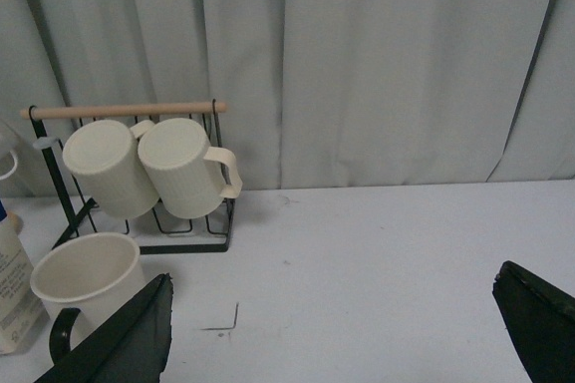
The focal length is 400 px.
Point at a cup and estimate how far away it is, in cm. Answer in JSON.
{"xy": [100, 152], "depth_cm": 41.5}
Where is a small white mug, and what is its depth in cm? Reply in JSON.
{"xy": [91, 274], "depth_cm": 41.4}
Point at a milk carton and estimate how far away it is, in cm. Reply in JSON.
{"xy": [2, 306], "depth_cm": 35.3}
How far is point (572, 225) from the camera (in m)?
0.535
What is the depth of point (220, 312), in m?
0.422
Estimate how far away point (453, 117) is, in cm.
54.7
